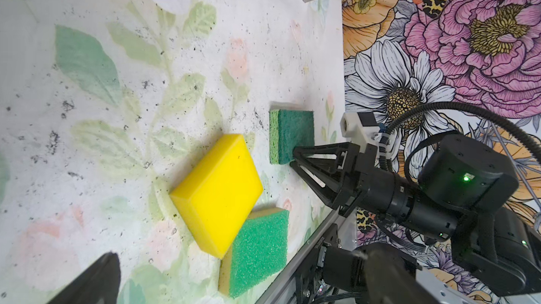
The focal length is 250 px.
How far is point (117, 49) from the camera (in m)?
0.179
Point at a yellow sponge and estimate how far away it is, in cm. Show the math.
Pixel: (217, 191)
Endpoints: (190, 231), (253, 161)
Apparent size = sqrt((253 - 190)**2 + (231 - 161)**2) = 94 px
Actual size ~ 8.6 cm
Depth = focal length * actual size / apparent size = 250 * 8.6 / 94 = 22.9 cm
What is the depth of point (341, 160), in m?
0.341
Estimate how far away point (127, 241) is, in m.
0.182
